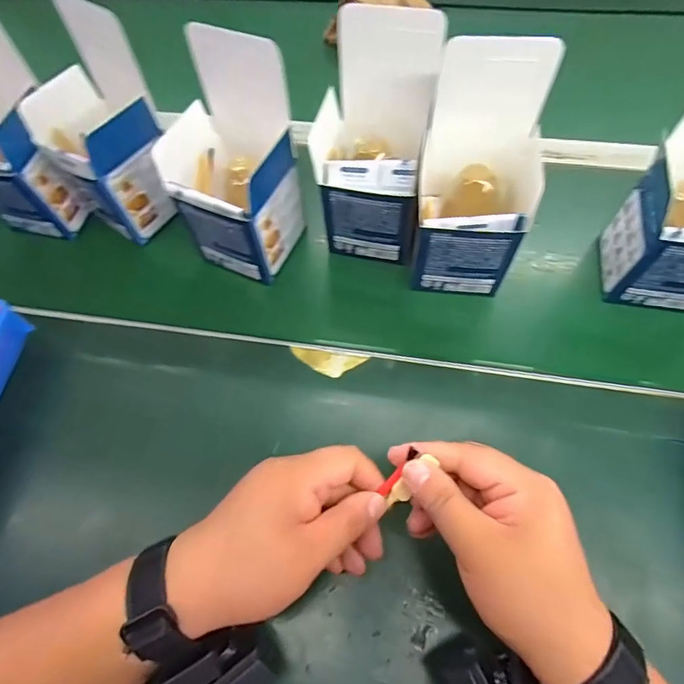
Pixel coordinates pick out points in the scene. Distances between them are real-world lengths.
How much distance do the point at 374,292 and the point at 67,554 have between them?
1.260 feet

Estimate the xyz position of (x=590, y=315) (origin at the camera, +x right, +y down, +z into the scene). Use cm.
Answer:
(27.7, -2.9, 48.8)

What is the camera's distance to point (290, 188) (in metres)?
0.401

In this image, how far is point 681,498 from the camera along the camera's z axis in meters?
0.324

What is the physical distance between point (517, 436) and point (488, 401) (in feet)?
0.116

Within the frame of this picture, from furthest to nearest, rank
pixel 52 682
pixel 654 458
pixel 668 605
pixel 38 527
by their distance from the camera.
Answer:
pixel 38 527
pixel 654 458
pixel 668 605
pixel 52 682

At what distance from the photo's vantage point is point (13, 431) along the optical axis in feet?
1.239

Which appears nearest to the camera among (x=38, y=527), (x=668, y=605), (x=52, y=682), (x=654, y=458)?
(x=52, y=682)

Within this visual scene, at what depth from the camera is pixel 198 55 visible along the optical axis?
1.124 ft

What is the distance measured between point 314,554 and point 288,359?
0.185 metres

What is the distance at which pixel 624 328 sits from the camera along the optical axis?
47.5cm

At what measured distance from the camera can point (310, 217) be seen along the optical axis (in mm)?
462

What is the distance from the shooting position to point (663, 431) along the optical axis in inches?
13.52

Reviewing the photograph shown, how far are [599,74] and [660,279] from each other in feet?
2.002

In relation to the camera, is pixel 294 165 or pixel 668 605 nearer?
pixel 668 605

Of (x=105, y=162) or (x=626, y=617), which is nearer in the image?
(x=626, y=617)

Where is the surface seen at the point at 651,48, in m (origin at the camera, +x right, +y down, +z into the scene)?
(0.506, -0.480, 0.717)

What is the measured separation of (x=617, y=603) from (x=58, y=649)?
0.352m

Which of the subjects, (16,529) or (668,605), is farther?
(16,529)

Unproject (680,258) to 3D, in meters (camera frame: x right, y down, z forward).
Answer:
(0.264, -0.065, 0.341)

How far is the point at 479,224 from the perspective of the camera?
1.118 feet

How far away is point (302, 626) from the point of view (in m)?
0.301

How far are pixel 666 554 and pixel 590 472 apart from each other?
6.9 cm
